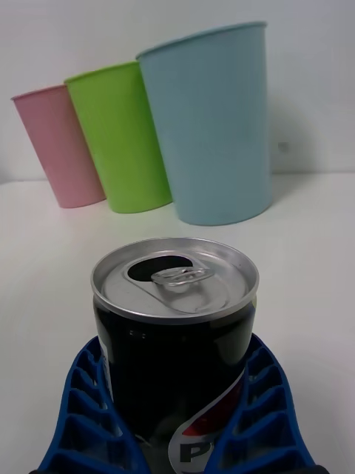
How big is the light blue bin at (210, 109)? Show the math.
Physical span: about 21.9 cm
Edge pixels: (199, 33), (246, 218)
Span in the image = sqrt((246 - 199)^2 + (218 - 33)^2) = 191 px
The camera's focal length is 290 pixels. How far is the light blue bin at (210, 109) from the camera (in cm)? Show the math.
Depth = focal length * physical span / span in the image = 290 * 21.9 / 191 = 33.3 cm
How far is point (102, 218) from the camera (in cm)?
51.7
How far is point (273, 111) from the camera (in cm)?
48.8
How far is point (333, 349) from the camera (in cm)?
19.7
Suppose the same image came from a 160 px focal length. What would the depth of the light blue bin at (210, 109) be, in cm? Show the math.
Depth = focal length * physical span / span in the image = 160 * 21.9 / 191 = 18.3 cm
